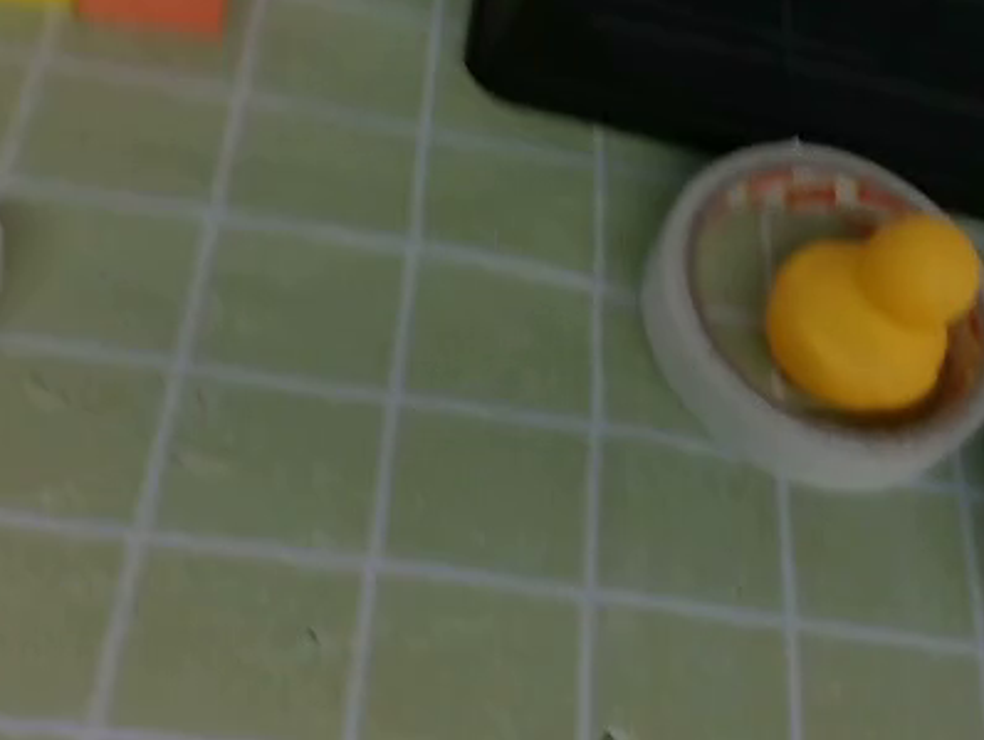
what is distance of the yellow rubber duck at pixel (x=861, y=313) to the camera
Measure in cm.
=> About 36.5cm
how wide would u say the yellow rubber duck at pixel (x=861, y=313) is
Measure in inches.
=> About 1.7in
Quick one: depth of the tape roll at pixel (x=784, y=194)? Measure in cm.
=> About 40.6cm
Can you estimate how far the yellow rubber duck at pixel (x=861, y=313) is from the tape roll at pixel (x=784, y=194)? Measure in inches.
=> About 2.0in
